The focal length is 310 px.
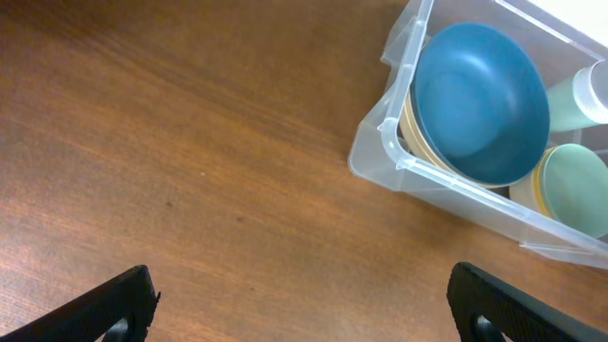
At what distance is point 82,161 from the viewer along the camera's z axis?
31.6 cm

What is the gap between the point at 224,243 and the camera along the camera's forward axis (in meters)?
0.33

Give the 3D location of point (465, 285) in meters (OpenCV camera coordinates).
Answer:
(0.046, 0.033, 0.087)

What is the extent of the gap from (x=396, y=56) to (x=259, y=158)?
0.723ft

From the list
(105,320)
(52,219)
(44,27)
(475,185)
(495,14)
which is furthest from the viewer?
(495,14)

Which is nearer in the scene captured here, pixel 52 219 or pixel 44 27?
pixel 52 219

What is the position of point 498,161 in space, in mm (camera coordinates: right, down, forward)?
(250, -12, 395)

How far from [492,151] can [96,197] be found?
474 millimetres

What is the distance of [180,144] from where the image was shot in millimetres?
343

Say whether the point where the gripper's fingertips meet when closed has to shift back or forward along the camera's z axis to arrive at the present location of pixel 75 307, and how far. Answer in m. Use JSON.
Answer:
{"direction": "back", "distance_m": 0.028}

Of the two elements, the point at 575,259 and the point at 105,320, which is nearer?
the point at 105,320

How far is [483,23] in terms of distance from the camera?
0.40m

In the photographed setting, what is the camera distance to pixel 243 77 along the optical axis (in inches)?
14.81

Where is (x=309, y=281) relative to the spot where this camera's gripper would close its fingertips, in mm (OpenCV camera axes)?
(6, 91, 253)

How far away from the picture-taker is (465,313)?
3.44 inches

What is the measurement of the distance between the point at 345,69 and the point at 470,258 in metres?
0.30

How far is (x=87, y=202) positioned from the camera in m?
0.31

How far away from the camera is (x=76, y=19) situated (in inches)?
13.43

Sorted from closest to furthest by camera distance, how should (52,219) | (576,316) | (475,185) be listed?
(475,185), (52,219), (576,316)

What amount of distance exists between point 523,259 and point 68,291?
0.55 m

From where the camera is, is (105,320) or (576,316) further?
(576,316)

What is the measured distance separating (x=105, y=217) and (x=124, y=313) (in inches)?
10.97

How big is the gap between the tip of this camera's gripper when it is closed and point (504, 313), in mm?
53

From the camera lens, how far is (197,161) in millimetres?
344

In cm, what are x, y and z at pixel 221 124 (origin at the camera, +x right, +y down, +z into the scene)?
(-9.6, -5.4, 35.8)

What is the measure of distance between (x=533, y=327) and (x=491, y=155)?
397 mm

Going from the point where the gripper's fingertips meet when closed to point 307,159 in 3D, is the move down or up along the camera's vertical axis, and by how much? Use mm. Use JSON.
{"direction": "up", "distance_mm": 49}
